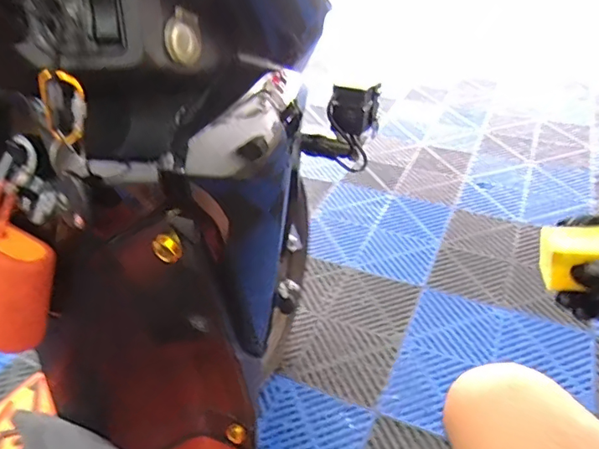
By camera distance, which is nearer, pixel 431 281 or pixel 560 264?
pixel 560 264

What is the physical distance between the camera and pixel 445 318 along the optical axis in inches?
47.49

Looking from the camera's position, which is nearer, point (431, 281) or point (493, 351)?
point (493, 351)

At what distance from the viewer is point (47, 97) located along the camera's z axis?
0.360 m

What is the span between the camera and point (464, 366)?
108.4 cm

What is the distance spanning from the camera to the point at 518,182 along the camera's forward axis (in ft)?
5.448

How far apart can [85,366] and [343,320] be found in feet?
2.375

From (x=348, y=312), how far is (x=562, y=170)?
3.277 feet

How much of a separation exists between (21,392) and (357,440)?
59.0 centimetres

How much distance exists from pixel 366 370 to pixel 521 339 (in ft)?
1.212

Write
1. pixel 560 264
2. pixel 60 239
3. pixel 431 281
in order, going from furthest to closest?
pixel 431 281
pixel 60 239
pixel 560 264

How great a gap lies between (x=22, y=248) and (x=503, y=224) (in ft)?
4.450

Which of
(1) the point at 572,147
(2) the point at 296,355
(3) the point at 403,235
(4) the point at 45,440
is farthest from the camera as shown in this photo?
(1) the point at 572,147

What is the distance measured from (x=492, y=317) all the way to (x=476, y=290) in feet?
0.295

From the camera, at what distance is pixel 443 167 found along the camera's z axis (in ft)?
5.663

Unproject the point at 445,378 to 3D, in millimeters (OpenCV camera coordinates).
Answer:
(310, 327, 1060)

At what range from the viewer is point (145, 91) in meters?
0.442

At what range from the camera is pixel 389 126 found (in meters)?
1.919

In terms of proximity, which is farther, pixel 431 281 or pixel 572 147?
pixel 572 147

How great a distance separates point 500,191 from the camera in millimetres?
1615

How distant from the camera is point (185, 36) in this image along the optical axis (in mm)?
396

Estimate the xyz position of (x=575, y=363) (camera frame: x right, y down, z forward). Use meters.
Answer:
(0.597, 0.301, 1.077)

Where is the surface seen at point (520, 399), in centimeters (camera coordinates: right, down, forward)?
(20.3, 16.0, 45.8)
